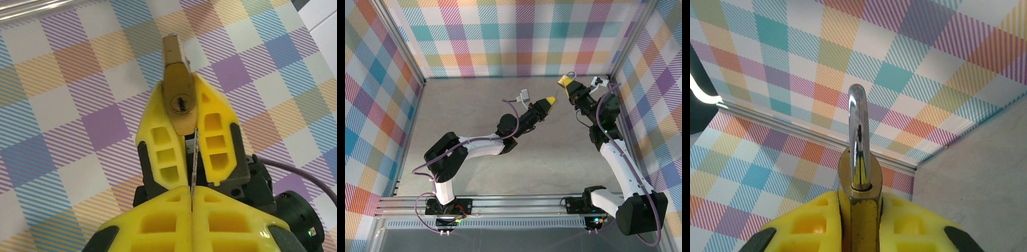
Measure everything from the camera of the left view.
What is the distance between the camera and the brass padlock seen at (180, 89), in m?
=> 0.125 m.
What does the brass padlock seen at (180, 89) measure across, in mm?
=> 16 mm.
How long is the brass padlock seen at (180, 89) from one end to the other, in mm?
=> 61 mm.
